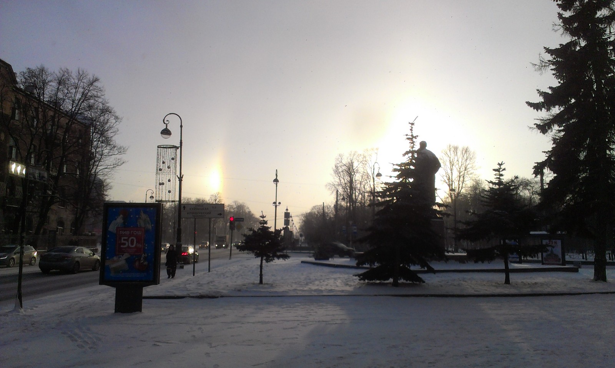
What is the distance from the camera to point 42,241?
142 feet

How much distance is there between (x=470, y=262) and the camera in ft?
97.6

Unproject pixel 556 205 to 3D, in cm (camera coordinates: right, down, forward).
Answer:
(1308, 114, 2331)

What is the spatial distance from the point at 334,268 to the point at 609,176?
1555 centimetres

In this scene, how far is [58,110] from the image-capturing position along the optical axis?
137ft

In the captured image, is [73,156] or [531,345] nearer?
[531,345]

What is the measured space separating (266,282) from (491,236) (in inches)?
405

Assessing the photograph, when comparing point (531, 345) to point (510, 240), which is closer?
point (531, 345)

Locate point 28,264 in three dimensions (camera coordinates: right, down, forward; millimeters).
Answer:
(-20172, 5797, 32094)

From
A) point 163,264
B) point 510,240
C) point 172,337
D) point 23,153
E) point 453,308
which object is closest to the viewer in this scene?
point 172,337

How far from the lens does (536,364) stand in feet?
22.2

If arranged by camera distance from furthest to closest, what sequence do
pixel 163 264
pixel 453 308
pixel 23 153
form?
pixel 23 153 > pixel 163 264 > pixel 453 308

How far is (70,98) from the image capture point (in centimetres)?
4256

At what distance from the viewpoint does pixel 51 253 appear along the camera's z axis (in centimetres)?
2428

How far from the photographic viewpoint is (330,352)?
7496 mm

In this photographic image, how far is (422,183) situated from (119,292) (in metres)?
12.1

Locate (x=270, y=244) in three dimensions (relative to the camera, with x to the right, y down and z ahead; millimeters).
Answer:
(-1552, 2523, 18375)

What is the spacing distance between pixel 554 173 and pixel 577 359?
717 inches

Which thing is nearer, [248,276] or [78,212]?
[248,276]

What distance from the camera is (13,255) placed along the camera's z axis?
3059cm

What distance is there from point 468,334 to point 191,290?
10.1 meters

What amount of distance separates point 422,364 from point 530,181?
78855 millimetres

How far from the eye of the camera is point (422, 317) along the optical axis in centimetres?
1110
